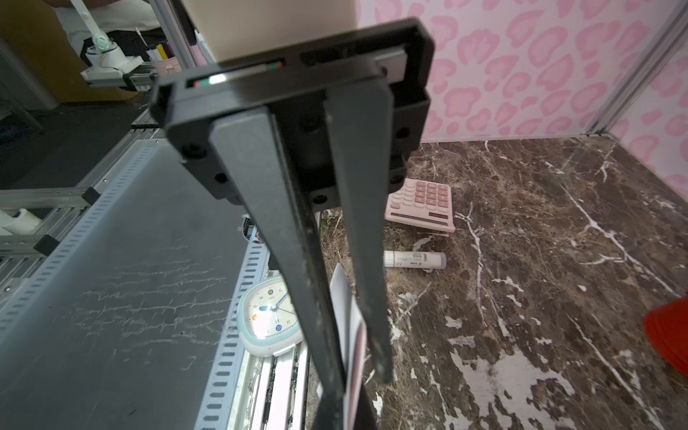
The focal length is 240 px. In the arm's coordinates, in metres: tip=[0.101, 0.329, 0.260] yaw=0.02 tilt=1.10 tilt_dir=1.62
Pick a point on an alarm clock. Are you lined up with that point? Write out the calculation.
Alarm clock: at (268, 326)
Where the gripper would land if it went straight down: (352, 388)
Gap right in the image ≈ -0.111 m
Gap up in the image ≈ 0.066 m
Image right, in the arm's axes = (cos(yaw), sin(yaw)) = (cos(0.02), sin(0.02)) = (1.000, 0.020)
Image up, in the arm's axes = (-sin(yaw), cos(yaw)) = (-0.020, 1.000)
Move = gap right × image right + gap up × image up = -0.111 × (1.000, 0.020) + 0.066 × (-0.020, 1.000) = (-0.112, 0.064) m
New position = tip + move = (0.101, 0.329) + (-0.112, 0.064) = (-0.011, 0.393) m
Length of the move = √((-0.112)² + 0.064²) = 0.129 m
Lined up (within 0.02 m)? 0.129 ≥ 0.02, so no
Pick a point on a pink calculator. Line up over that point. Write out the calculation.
Pink calculator: at (419, 205)
Where the gripper would land if it went straight down: (352, 388)
Gap right in the image ≈ 0.134 m
Gap up in the image ≈ 0.266 m
Image right, in the arm's axes = (cos(yaw), sin(yaw)) = (cos(0.02), sin(0.02)) = (1.000, 0.020)
Image up, in the arm's axes = (-sin(yaw), cos(yaw)) = (-0.020, 1.000)
Move = gap right × image right + gap up × image up = 0.134 × (1.000, 0.020) + 0.266 × (-0.020, 1.000) = (0.129, 0.269) m
New position = tip + move = (0.101, 0.329) + (0.129, 0.269) = (0.230, 0.598) m
Length of the move = √(0.129² + 0.269²) = 0.298 m
Lined up before the move (within 0.02 m)? 0.298 ≥ 0.02, so no
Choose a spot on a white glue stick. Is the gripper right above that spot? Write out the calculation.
White glue stick: at (397, 258)
Where the gripper would land if it went straight down: (352, 388)
Gap right in the image ≈ 0.079 m
Gap up in the image ≈ 0.161 m
Image right, in the arm's axes = (cos(yaw), sin(yaw)) = (cos(0.02), sin(0.02)) = (1.000, 0.020)
Image up, in the arm's axes = (-sin(yaw), cos(yaw)) = (-0.020, 1.000)
Move = gap right × image right + gap up × image up = 0.079 × (1.000, 0.020) + 0.161 × (-0.020, 1.000) = (0.076, 0.163) m
New position = tip + move = (0.101, 0.329) + (0.076, 0.163) = (0.177, 0.492) m
Length of the move = √(0.076² + 0.163²) = 0.180 m
Lined up (within 0.02 m)? 0.180 ≥ 0.02, so no
